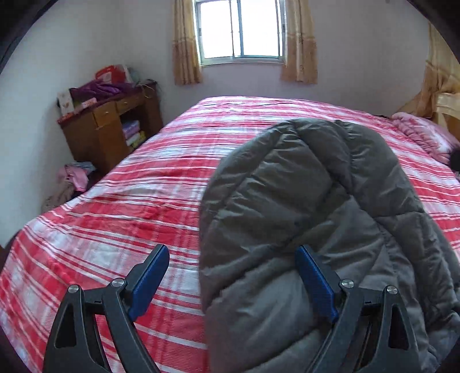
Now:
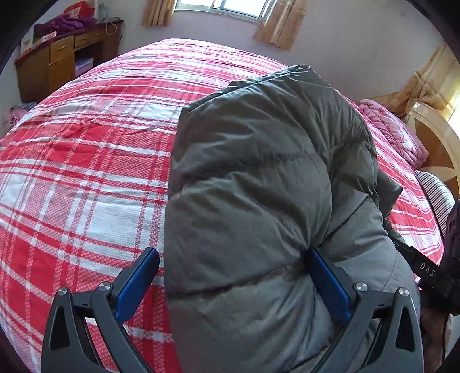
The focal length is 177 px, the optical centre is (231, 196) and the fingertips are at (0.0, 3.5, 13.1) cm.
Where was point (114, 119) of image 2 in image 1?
[184, 204]
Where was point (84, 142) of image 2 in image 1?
[164, 224]
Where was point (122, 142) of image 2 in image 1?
[195, 224]
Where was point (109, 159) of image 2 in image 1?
[188, 239]
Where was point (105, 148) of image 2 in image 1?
[184, 230]
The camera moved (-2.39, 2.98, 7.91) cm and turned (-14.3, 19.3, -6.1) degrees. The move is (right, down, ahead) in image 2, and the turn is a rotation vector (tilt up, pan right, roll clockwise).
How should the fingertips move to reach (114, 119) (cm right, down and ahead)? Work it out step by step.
Same point in image 1: (184, 204)
Lens distortion: too large to triangulate
Estimated depth ≈ 18.4 cm
Right of the camera ≈ -15.8 cm
Down from the camera ≈ -10.5 cm
From the fingertips = (right, down, depth) - fingertips = (-15.8, -10.5, 18.4) - (0.0, 3.5, 13.1) = (-15.8, -14.0, 5.3) cm
Between the fingers? no
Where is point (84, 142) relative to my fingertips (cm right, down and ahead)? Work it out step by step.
Same point in image 1: (164, 224)
Lens distortion: too large to triangulate
Estimated depth ≈ 15.0 cm
Right of the camera ≈ -17.7 cm
Down from the camera ≈ -6.6 cm
From the fingertips = (right, down, depth) - fingertips = (-17.7, -6.6, 15.0) - (0.0, 3.5, 13.1) = (-17.7, -10.1, 1.9) cm
Between the fingers? no
